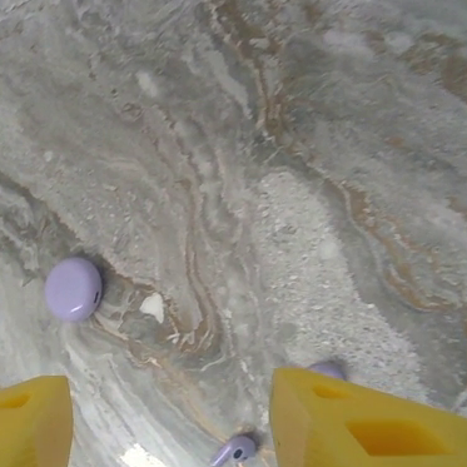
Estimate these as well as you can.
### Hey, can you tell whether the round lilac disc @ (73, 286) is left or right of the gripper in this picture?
left

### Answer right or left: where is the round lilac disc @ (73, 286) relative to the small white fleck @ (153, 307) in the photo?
left

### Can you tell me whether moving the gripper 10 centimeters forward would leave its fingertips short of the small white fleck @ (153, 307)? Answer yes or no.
yes

